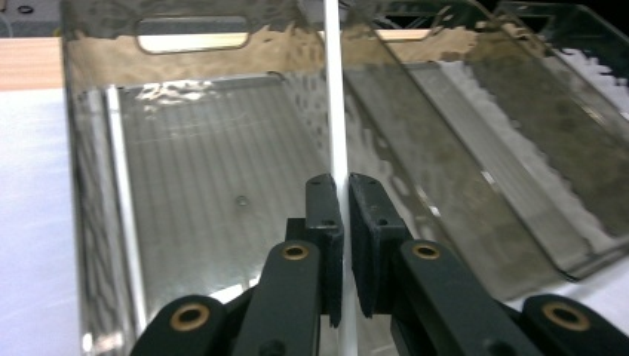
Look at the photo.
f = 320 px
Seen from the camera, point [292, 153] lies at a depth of 25.9 centimetres.
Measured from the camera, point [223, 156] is 24.3 centimetres away.
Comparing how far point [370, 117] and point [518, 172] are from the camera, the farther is point [518, 172].
